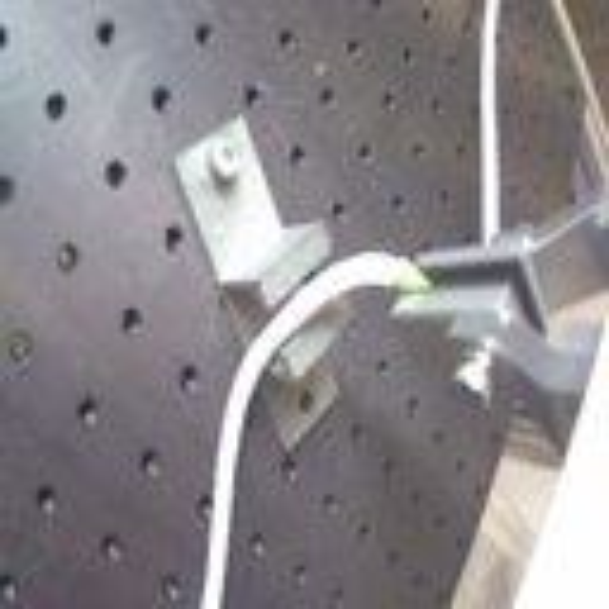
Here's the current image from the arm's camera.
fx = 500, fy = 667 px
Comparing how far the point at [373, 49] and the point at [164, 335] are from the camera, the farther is the point at [373, 49].
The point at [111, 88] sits six inches from the camera.
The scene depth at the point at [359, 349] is eight inches.
